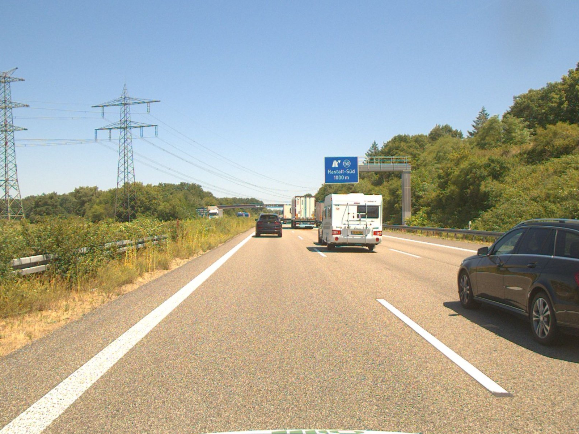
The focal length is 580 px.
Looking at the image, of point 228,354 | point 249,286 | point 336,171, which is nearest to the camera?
point 228,354

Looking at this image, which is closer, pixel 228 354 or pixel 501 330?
pixel 228 354

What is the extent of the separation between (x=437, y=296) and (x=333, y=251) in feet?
47.4

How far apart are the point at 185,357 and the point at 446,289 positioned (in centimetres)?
765

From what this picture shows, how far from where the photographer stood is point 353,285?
13.0 metres

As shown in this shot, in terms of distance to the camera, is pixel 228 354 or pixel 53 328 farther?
pixel 53 328

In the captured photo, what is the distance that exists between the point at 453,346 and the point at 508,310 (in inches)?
73.1

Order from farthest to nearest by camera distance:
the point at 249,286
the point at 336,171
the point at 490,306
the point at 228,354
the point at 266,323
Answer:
1. the point at 336,171
2. the point at 249,286
3. the point at 490,306
4. the point at 266,323
5. the point at 228,354

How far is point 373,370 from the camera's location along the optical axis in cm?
584

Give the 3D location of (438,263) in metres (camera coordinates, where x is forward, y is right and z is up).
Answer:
(19.54, 4.96, -1.48)

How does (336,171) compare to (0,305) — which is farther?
(336,171)

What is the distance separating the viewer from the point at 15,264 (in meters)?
9.77

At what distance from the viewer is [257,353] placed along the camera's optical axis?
21.4 feet

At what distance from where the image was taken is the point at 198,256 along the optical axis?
2242cm

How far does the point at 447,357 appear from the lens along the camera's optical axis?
6.42 metres

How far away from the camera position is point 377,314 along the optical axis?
9.15 metres

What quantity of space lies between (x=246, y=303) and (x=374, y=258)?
41.0ft

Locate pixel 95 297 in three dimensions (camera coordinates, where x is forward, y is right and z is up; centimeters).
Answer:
(1078, -358, -142)

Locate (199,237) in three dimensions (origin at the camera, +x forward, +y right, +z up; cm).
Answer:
(2844, -436, -97)

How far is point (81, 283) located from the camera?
11943 millimetres

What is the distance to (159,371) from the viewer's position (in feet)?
18.4

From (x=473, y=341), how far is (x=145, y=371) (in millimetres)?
4020

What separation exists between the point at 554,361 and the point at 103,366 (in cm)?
474
